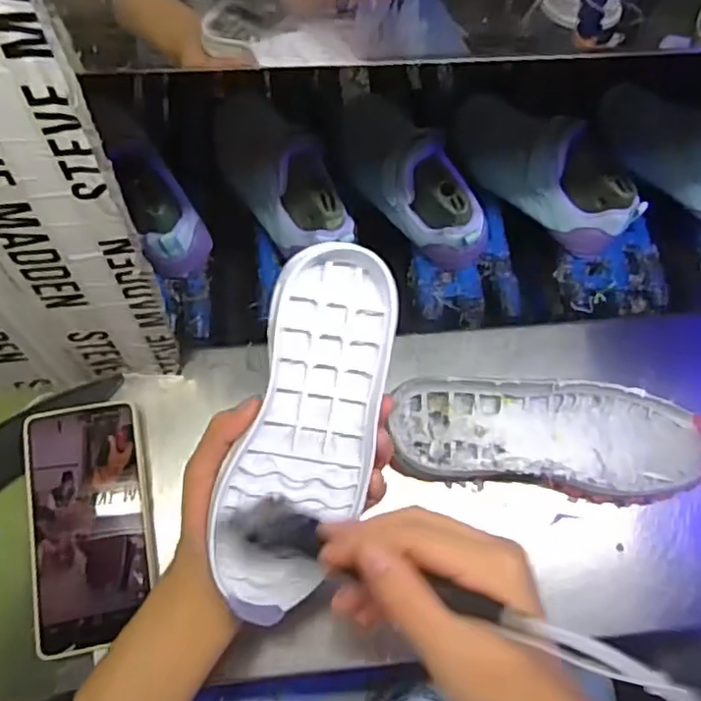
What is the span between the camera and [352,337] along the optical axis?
34.2 cm

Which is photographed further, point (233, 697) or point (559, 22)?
point (559, 22)

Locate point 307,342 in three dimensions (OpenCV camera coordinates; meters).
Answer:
(-0.023, -0.004, 0.339)

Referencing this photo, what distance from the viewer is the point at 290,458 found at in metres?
0.35

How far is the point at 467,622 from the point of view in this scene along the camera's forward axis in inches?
10.48

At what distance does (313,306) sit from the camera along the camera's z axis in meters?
0.34

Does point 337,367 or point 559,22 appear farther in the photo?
point 559,22

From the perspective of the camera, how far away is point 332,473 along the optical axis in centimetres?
34.9

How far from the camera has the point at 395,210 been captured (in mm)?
554

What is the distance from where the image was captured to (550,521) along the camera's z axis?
47.5cm

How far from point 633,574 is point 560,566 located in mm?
55

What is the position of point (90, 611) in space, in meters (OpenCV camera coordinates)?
(-0.176, 0.176, 0.426)

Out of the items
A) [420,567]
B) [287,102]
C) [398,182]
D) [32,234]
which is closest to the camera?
[420,567]

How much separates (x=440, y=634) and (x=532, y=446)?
232 millimetres

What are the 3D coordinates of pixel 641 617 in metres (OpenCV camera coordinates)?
(0.210, 0.192, 0.454)

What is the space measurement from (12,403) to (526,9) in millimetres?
672

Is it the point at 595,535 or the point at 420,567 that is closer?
the point at 420,567

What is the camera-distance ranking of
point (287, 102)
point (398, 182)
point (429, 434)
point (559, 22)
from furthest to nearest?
1. point (559, 22)
2. point (287, 102)
3. point (398, 182)
4. point (429, 434)

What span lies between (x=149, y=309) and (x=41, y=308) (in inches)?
2.53

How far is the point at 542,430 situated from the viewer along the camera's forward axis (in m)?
0.48

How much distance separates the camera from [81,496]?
449 millimetres

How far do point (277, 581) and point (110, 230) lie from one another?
0.21 metres

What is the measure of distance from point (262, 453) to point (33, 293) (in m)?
0.17
